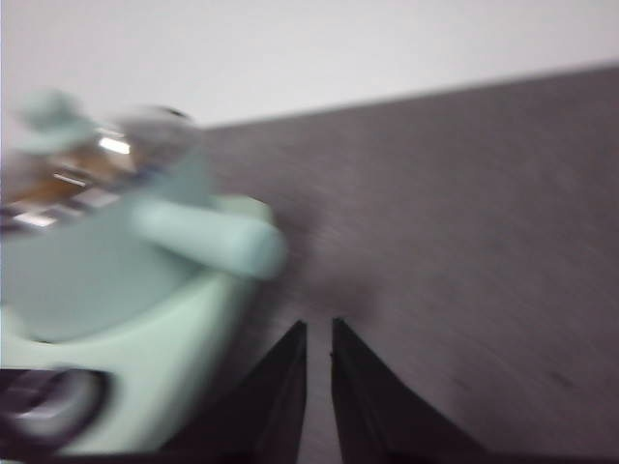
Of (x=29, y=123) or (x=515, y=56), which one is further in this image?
(x=515, y=56)

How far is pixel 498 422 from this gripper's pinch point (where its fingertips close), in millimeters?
160

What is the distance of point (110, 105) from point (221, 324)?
0.662 metres

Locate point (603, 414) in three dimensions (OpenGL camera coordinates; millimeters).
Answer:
(145, -94, -222)

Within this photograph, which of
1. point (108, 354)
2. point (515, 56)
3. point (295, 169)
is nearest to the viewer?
point (108, 354)

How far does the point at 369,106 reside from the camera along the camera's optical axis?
0.680 m

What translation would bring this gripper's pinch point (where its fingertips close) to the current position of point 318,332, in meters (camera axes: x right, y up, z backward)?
(0.000, -0.042, -0.186)

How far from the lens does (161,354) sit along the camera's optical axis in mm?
244

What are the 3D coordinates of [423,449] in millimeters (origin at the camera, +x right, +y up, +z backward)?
(16, -33, -66)

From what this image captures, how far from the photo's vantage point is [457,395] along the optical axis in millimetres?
248

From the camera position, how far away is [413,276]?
0.337 meters

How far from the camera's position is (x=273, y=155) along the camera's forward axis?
60.2 centimetres

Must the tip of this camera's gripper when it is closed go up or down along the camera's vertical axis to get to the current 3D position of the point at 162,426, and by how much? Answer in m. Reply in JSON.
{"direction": "down", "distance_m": 0.067}

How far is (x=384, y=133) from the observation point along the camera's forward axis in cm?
57.9

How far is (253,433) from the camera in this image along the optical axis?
71 mm

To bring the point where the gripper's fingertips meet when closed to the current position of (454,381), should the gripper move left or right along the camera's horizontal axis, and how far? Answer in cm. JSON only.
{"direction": "right", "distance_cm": 7.9}

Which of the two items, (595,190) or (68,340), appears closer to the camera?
(68,340)

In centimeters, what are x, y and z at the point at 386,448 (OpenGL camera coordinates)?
(1.0, -3.3, -6.7)

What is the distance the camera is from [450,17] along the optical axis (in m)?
0.615

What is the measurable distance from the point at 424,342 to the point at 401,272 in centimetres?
7.4

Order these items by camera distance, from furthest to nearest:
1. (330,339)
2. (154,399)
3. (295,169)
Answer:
(295,169) > (330,339) > (154,399)

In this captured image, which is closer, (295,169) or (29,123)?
(29,123)

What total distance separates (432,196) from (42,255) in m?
0.327

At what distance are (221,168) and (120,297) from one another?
1.185 feet

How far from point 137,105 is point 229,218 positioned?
65.9 cm

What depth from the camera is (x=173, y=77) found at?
29.16 inches

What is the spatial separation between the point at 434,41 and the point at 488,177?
11.78 inches
